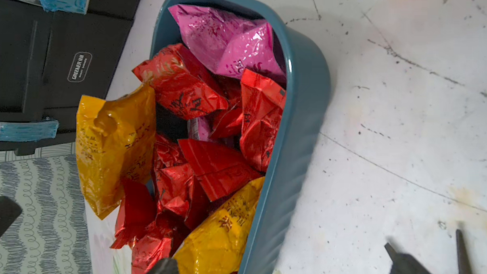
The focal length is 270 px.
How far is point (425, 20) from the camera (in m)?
0.164
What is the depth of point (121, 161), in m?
0.226
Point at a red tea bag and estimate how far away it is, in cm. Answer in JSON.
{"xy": [222, 169], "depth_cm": 19.8}
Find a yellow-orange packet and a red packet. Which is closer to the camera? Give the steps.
Yellow-orange packet: pixel (209, 256), depth ≈ 17.7 cm
Red packet: pixel (187, 90), depth ≈ 21.6 cm
Comparison: 17.7 < 21.6
Answer: yellow-orange packet
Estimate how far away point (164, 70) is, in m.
0.218
